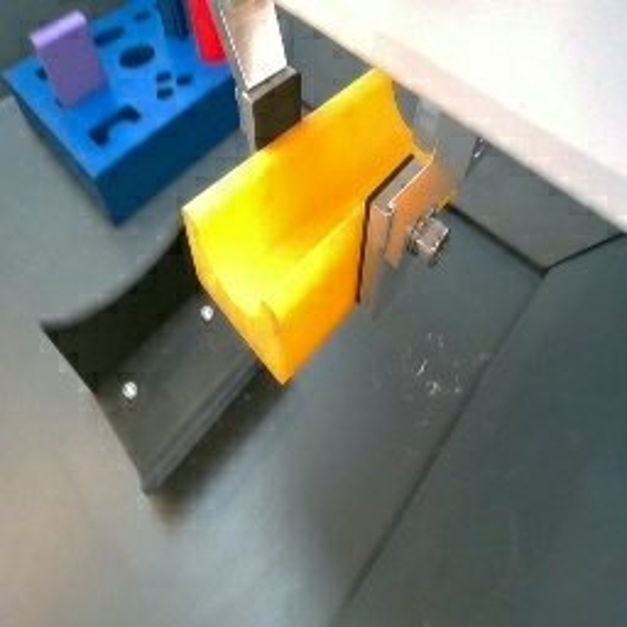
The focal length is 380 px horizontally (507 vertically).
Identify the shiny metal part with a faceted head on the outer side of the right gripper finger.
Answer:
It is a bolt.
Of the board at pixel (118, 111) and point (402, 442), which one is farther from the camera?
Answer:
the board at pixel (118, 111)
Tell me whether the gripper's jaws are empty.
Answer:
No, the jaws are holding something.
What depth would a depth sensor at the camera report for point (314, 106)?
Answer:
46 cm
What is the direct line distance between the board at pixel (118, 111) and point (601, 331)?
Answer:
45 cm
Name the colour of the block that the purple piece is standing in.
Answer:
Blue.
